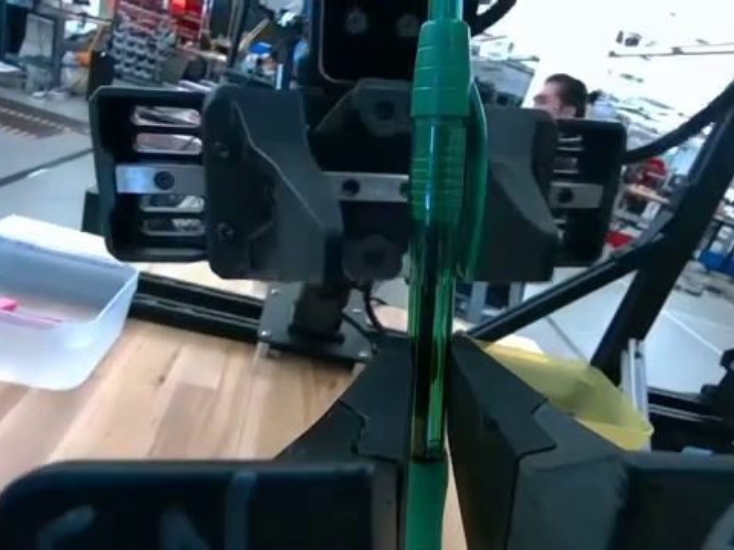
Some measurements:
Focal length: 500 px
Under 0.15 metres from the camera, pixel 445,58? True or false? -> true
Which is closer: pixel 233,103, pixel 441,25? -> pixel 441,25
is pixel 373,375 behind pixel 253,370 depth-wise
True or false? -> false
